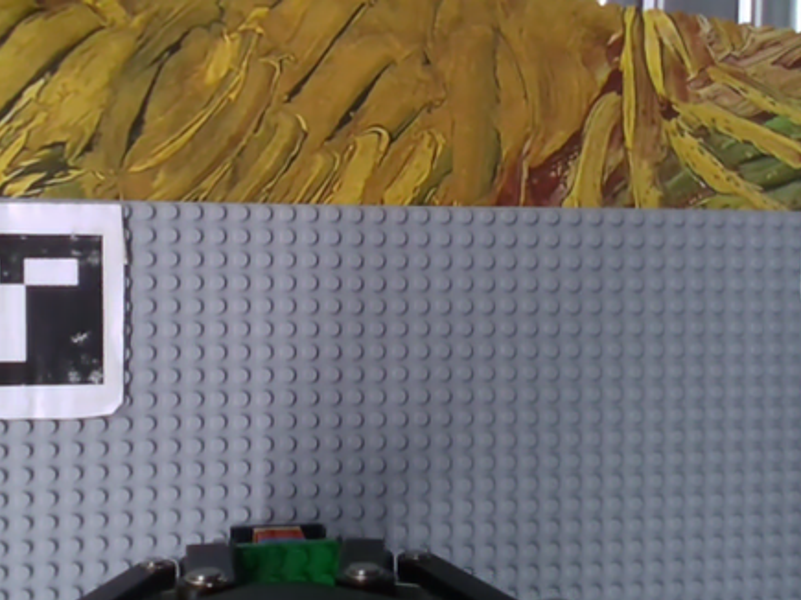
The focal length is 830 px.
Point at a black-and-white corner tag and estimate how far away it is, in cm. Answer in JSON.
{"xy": [19, 260], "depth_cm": 27.3}
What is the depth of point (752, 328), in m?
0.309
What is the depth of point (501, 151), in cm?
29.8
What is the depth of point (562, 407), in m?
0.299
